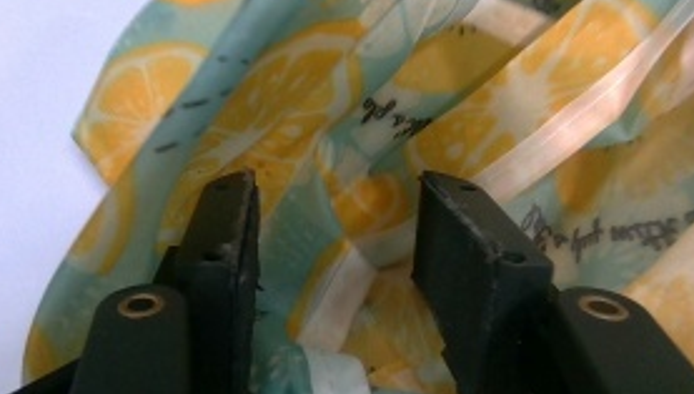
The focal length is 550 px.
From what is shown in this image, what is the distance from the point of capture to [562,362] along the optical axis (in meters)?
0.068

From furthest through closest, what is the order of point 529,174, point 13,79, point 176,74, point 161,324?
point 13,79 > point 176,74 > point 529,174 > point 161,324

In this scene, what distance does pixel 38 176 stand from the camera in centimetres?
14.3

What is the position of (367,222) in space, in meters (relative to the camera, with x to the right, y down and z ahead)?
(0.003, 0.005, 0.105)

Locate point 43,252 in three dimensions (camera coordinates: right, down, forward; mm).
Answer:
(-80, 15, 135)

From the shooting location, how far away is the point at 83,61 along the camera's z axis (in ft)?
0.507

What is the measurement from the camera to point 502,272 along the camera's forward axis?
7.4 cm

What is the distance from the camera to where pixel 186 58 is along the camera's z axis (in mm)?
133

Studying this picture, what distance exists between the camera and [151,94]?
0.131 m

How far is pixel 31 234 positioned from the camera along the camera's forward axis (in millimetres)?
137

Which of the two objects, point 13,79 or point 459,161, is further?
point 13,79

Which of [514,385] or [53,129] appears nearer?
[514,385]

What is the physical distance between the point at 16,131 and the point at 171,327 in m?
0.120

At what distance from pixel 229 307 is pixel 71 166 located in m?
0.096

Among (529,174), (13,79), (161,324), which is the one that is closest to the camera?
(161,324)

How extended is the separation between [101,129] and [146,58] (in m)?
0.021

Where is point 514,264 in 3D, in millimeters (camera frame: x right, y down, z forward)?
(22, 9, 74)

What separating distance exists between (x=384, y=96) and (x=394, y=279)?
0.111 ft

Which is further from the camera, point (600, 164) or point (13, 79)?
point (13, 79)

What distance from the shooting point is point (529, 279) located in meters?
0.075

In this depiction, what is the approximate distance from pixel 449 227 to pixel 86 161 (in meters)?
0.104

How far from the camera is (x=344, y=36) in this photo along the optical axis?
3.70 inches

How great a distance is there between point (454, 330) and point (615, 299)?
2.3 centimetres
